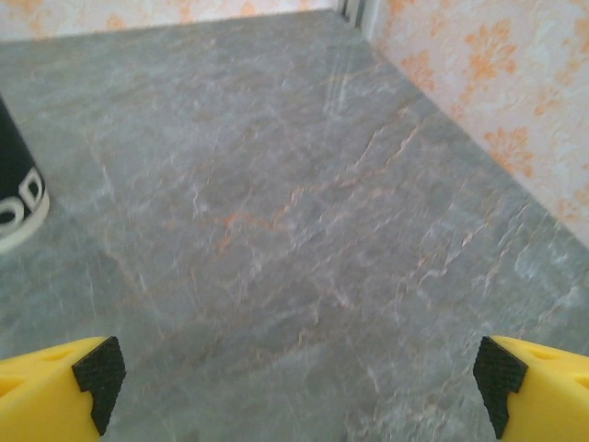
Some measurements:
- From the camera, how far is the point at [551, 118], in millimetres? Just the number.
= 286
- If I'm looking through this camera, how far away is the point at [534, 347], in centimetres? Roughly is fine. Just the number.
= 8
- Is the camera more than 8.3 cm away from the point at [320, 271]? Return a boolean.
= True
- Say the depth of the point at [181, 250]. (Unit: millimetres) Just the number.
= 205
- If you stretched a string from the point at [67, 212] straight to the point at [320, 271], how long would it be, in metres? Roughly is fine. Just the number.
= 0.15
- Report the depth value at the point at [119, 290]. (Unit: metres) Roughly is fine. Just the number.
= 0.19
